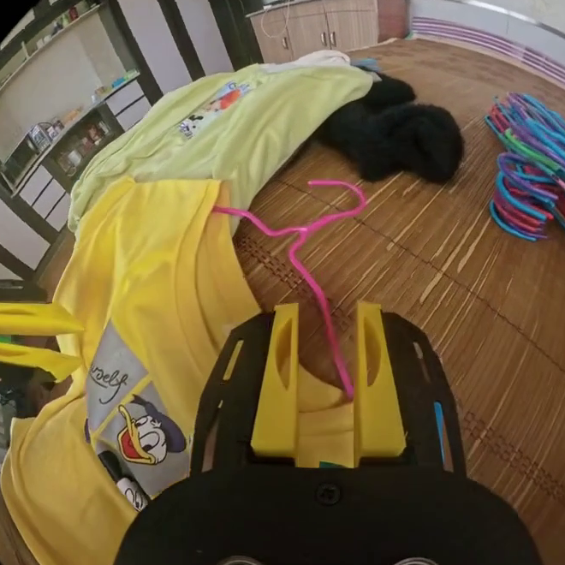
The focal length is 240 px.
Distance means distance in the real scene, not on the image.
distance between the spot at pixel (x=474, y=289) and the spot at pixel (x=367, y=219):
134 mm
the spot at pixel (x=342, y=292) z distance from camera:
213 mm
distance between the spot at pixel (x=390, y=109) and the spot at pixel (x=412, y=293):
239 mm
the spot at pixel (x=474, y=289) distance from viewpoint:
176 mm
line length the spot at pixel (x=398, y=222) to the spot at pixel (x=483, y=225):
103 mm
